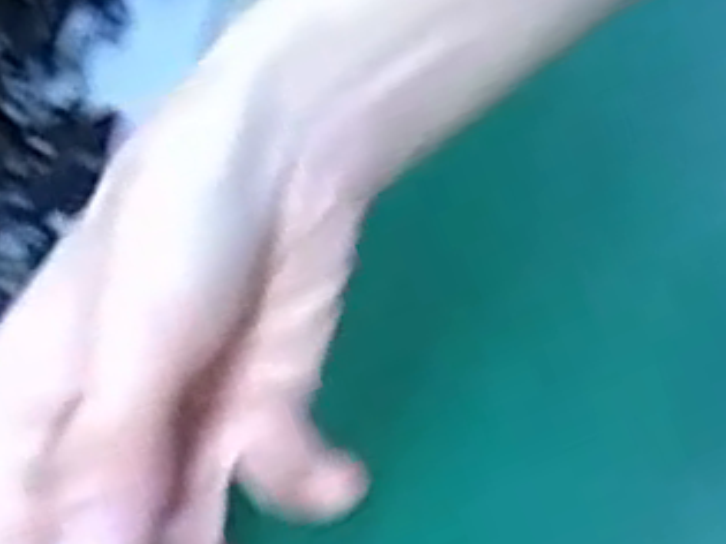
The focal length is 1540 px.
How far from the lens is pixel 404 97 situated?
1.108 ft

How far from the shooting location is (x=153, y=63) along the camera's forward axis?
0.647 metres

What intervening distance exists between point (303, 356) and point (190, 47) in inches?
13.48

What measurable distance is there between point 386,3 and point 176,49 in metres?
0.331

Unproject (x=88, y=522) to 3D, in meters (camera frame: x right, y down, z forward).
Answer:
(-0.048, 0.044, 0.279)

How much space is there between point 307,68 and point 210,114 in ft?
0.074

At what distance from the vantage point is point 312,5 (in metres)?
0.332

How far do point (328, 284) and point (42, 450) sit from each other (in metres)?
0.068

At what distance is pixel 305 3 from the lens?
332 millimetres

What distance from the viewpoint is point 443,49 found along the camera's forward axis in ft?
1.120

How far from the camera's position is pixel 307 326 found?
33.6 centimetres

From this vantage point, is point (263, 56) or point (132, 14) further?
point (132, 14)

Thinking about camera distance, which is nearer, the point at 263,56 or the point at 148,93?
the point at 263,56

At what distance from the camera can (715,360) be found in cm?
60.7

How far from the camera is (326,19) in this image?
0.330 metres

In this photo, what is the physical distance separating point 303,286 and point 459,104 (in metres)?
0.055

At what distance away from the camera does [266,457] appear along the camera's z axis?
0.335 meters

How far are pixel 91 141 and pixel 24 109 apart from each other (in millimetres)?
29

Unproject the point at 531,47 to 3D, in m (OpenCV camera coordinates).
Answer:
(0.039, -0.052, 0.353)

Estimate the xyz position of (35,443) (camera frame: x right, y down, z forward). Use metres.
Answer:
(-0.067, 0.035, 0.324)
